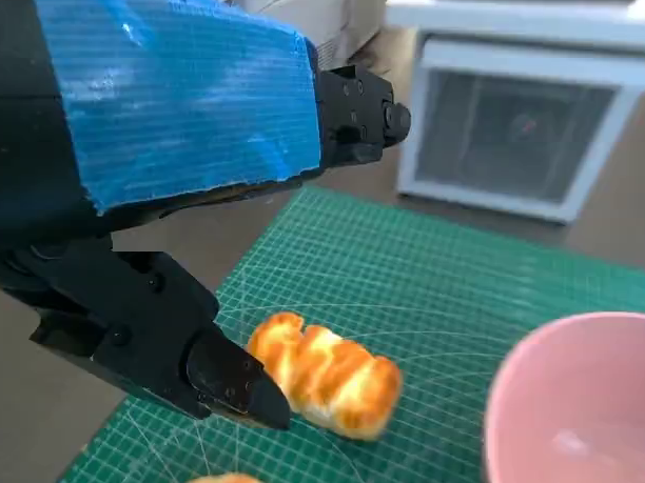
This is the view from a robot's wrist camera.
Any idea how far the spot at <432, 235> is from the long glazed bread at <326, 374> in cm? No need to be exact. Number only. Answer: 21
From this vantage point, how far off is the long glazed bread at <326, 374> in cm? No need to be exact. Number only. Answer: 27
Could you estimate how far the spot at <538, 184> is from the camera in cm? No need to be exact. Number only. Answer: 42
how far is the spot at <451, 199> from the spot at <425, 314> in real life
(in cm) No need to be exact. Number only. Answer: 17
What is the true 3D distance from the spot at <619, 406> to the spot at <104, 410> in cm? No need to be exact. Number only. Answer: 35
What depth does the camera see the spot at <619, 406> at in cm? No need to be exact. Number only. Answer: 26
